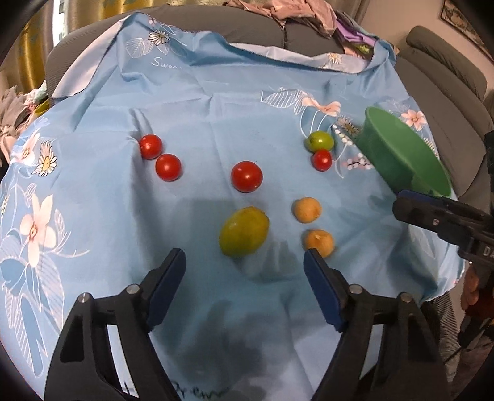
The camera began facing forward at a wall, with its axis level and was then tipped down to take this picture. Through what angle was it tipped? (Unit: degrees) 56
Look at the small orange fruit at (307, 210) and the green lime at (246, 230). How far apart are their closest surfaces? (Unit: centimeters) 4.0
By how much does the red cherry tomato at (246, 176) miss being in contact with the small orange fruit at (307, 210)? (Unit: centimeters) 3.8
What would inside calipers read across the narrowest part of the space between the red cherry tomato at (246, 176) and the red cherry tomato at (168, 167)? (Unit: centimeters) 5.2
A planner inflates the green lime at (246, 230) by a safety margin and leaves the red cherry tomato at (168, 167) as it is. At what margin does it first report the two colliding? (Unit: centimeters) 7.5
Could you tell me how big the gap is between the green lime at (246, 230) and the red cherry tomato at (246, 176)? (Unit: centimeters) 3.4
